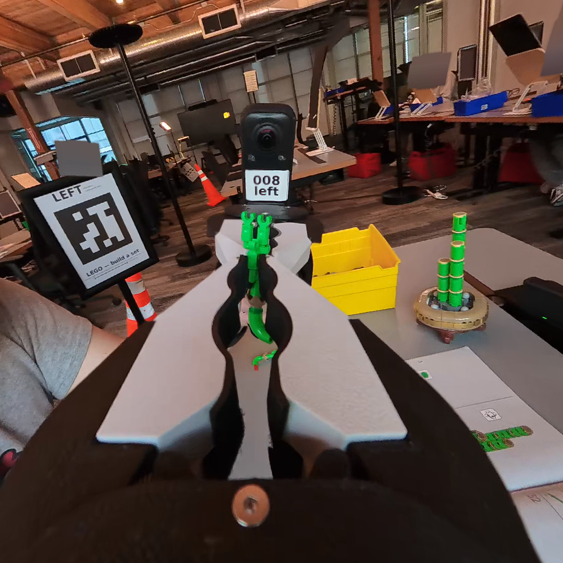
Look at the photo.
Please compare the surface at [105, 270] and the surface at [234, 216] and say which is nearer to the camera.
The surface at [234, 216].

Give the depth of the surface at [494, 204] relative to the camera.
~9.1 ft.

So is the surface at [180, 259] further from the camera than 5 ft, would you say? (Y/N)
Y.

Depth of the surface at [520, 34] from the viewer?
~6.3 ft.

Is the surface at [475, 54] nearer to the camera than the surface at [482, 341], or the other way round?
The surface at [482, 341].

